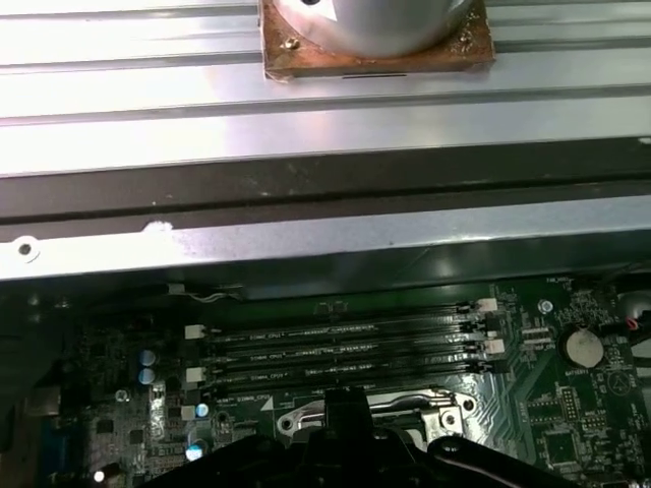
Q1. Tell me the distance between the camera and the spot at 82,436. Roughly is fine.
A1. 20 cm

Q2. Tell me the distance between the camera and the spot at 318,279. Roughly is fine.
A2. 18 cm

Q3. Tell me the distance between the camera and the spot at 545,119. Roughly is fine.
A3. 27 cm

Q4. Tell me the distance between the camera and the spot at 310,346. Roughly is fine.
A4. 21 cm

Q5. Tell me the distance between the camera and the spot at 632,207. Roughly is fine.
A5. 8 cm

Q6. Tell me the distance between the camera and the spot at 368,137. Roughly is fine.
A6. 27 cm

